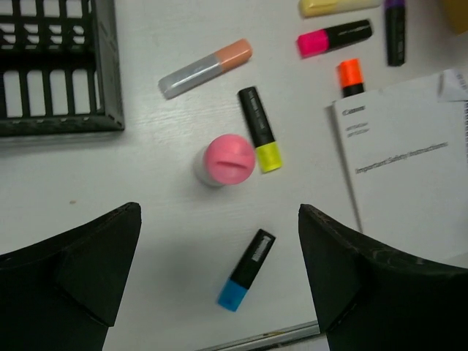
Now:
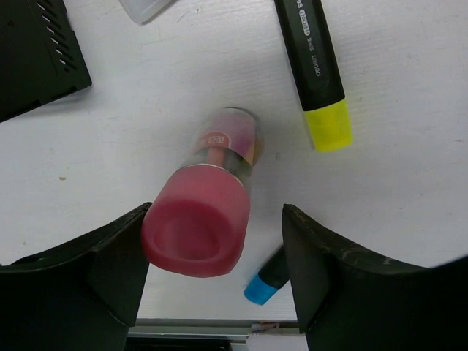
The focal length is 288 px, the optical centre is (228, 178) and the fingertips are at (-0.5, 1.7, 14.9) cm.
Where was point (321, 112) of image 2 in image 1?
[264, 147]
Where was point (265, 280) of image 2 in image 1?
[239, 282]
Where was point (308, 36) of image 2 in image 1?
[256, 110]
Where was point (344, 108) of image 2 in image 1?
[276, 146]
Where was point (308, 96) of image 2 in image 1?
[257, 139]
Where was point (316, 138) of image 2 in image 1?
[263, 164]
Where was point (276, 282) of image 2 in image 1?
[246, 283]
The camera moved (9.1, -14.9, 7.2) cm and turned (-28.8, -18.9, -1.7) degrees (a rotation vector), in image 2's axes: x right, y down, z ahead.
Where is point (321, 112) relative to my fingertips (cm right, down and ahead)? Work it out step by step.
Same point in image 1: (264, 147)
Lens distortion: small
Without the rotation = (264, 147) rotated by (28.8, 18.9, 1.7) degrees = (396, -37)
Parallax in y = -37 - 112 = -149 px
Pixels from centre = -37 - 178 = -215 px
Depth = (focal length · move down - pixels from centre · move ahead) / parallax = (288 · (-14.9) - (-215) · 7.2) / (-149) = (-4291.2 - (-1548)) / (-149) = -2743.2 / (-149) = 18.4 cm
Right of the camera = (x - centre x) · depth / focal length = (321 - 228) · 18.4 / 288 = 5.9 cm
Down from the camera = (y - centre y) · depth / focal length = (112 - 178) · 18.4 / 288 = -4.2 cm
Offset = (right, down, depth) - fingertips = (5.9, -4.2, 18.4) - (-0.5, 1.7, 14.9) = (6.4, -5.9, 3.5) cm
Between the fingers? no
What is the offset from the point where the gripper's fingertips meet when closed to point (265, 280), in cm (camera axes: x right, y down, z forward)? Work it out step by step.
Same point in image 1: (239, 282)
Lens distortion: small
Without the rotation = (239, 282) rotated by (28.8, 18.9, 1.7) degrees = (337, 135)
Parallax in y = 135 - 280 = -145 px
Pixels from centre = 135 - 178 = -43 px
Depth = (focal length · move down - pixels from centre · move ahead) / parallax = (288 · (-14.9) - (-43) · 7.2) / (-145) = (-4291.2 - (-309.6)) / (-145) = -3981.6 / (-145) = 27.5 cm
Right of the camera = (x - centre x) · depth / focal length = (265 - 228) · 27.5 / 288 = 3.5 cm
Down from the camera = (y - centre y) · depth / focal length = (280 - 178) · 27.5 / 288 = 9.7 cm
Offset = (right, down, depth) - fingertips = (3.5, 9.7, 27.5) - (-0.5, 1.7, 14.9) = (4.0, 8.0, 12.6) cm
Between the fingers? no
